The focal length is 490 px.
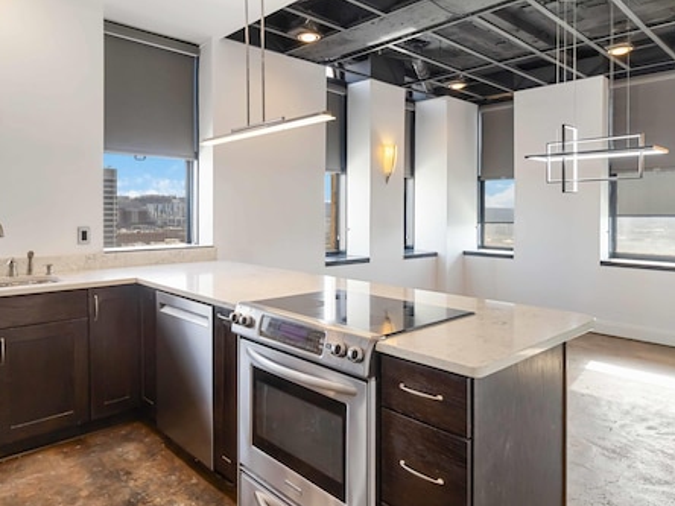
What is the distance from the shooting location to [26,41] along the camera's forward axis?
3.04m

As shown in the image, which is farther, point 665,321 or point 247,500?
point 665,321

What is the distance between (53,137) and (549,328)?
10.5 ft

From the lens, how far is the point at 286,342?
6.24 feet

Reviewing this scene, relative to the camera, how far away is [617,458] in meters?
2.92

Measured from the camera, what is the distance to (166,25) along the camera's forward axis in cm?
370

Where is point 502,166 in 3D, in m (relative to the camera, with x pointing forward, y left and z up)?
(6.83, -2.23, 1.18)

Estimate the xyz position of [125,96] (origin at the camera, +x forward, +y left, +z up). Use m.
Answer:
(3.72, 1.67, 1.23)

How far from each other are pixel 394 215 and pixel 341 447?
439 cm

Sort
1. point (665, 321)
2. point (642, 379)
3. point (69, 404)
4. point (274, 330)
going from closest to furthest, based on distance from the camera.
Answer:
point (274, 330)
point (69, 404)
point (642, 379)
point (665, 321)

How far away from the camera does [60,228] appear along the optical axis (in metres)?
3.25

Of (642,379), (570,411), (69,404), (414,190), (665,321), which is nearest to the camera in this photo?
(69,404)

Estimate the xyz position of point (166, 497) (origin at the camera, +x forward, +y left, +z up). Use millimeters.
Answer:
(2353, 839, -1194)

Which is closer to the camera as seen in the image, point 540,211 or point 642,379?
point 642,379

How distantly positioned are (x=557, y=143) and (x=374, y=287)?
4.07 m

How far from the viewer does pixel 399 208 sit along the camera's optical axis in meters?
5.99

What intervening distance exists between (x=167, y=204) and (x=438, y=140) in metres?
3.87

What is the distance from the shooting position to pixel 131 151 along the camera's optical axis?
378cm

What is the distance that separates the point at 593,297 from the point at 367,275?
100 inches

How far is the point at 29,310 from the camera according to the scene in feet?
8.49

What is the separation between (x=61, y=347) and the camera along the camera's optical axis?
2713mm

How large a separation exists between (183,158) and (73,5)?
134cm

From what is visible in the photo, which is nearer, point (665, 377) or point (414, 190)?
point (665, 377)
